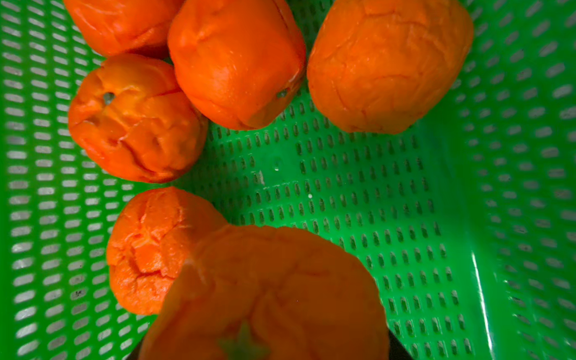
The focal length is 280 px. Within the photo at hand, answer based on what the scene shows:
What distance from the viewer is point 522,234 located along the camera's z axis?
0.434 feet

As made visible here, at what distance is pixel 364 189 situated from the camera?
6.67 inches

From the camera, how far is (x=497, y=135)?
0.434 ft

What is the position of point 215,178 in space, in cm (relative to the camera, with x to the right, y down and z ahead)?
(-4.8, -0.1, 18.4)

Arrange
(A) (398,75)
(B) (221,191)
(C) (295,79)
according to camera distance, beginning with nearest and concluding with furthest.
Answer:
1. (A) (398,75)
2. (C) (295,79)
3. (B) (221,191)

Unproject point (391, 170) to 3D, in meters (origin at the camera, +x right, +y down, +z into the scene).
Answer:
(0.058, -0.005, 0.167)

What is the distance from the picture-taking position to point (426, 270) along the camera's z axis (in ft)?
0.54

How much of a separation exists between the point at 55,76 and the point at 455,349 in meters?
0.26

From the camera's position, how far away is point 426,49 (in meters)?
0.11

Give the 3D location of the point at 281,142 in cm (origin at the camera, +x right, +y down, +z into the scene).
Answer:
(-0.5, -2.2, 17.7)

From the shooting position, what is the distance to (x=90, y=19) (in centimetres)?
13.9

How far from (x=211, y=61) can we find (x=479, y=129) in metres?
0.13

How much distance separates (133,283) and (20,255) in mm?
55

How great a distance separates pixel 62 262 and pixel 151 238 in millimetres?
54

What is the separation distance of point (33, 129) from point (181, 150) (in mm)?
79

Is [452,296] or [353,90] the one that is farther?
[452,296]

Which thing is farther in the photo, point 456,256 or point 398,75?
point 456,256

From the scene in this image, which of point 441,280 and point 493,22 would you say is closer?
point 493,22

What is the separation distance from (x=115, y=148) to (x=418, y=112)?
0.14 meters

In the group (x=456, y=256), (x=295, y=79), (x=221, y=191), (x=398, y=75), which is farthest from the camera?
(x=221, y=191)

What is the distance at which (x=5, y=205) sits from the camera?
4.92 inches

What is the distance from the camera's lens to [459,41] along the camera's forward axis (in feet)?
0.38

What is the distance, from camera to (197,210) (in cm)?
14.9
